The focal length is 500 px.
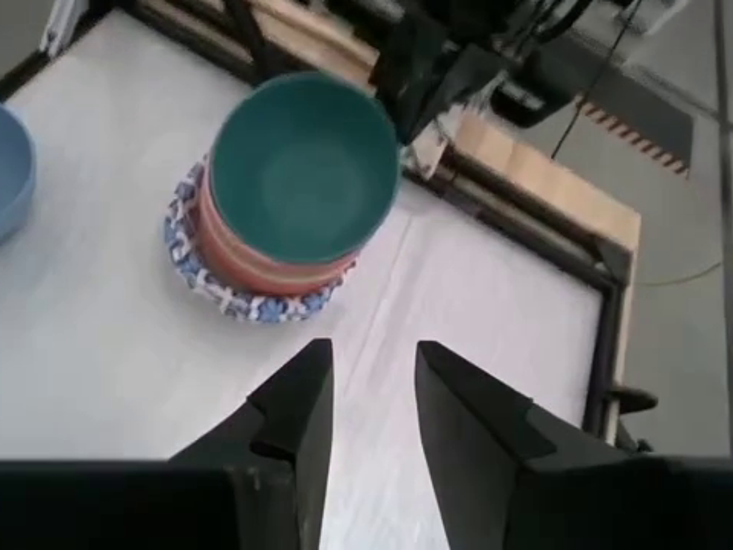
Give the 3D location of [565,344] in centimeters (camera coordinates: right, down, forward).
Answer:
(24.2, 8.5, 62.5)

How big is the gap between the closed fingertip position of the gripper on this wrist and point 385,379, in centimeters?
42.7

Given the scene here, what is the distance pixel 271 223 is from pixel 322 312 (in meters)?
0.167

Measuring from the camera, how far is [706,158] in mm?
2537

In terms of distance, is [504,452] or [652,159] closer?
[504,452]

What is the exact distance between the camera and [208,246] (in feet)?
1.359

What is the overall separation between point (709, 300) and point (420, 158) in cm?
197.5

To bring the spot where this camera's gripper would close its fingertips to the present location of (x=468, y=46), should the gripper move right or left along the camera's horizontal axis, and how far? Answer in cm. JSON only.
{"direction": "right", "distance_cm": 7.1}

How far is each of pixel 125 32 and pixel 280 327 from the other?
0.407 meters

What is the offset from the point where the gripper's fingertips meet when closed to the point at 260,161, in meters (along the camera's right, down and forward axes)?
(-0.085, -0.109, 0.274)

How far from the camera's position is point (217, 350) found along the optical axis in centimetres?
47.4

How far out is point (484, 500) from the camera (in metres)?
0.070

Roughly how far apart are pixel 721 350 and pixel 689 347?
0.162m

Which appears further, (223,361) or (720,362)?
(720,362)

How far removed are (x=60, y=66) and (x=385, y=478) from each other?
56.6cm

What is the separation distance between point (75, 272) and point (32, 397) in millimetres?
119

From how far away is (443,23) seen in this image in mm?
368

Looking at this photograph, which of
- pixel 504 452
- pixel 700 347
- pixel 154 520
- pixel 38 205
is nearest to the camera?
pixel 154 520

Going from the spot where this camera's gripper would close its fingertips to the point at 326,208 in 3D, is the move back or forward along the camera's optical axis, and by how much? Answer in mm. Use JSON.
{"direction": "forward", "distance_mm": 274}

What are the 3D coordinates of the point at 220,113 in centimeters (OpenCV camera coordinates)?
(-17.4, -19.2, 57.3)

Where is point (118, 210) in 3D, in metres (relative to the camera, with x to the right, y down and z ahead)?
(-0.254, -0.067, 0.483)

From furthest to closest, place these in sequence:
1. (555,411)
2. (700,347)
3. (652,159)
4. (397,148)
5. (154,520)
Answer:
(652,159)
(700,347)
(555,411)
(397,148)
(154,520)

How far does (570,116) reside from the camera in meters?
2.219

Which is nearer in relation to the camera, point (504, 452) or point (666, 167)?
point (504, 452)

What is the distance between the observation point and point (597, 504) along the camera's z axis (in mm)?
46

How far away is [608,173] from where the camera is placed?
7.178 feet

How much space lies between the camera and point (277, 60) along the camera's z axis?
571 millimetres
